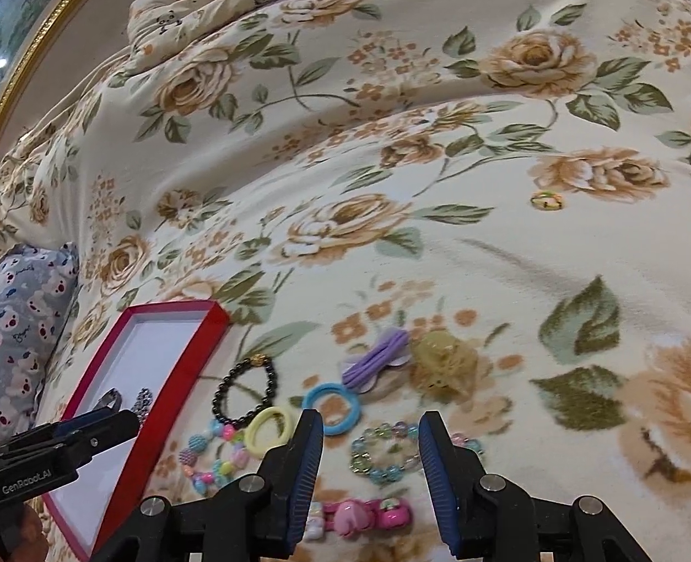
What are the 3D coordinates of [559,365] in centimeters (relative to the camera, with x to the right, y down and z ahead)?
(11.7, 4.3, 15.6)

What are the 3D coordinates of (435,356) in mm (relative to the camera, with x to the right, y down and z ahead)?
(46, 38, 166)

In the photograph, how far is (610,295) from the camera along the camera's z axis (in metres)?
0.162

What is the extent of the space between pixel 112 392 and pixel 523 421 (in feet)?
1.359

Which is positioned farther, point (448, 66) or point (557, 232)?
point (448, 66)

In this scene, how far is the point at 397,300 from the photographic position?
0.809 ft

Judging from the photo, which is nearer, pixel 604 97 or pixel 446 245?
pixel 446 245

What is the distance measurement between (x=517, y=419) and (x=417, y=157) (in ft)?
1.167

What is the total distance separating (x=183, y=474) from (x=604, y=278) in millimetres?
329

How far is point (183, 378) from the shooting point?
275mm

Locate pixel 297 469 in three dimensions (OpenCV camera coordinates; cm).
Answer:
(-1.4, 5.0, 8.1)

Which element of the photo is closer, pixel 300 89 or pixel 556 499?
pixel 556 499

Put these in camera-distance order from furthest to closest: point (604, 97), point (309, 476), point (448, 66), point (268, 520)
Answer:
point (448, 66) > point (604, 97) > point (309, 476) > point (268, 520)

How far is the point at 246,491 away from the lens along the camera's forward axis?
6.9 centimetres

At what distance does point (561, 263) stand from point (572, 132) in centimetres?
27.1

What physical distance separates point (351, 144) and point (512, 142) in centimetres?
24.3

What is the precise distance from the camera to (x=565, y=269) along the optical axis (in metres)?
0.192

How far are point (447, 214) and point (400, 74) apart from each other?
1.048 ft

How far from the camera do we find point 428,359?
16.8 cm

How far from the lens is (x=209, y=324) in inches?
12.20

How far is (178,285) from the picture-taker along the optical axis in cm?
46.8

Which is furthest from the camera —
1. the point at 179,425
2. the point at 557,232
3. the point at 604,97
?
the point at 604,97

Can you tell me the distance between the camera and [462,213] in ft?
0.962
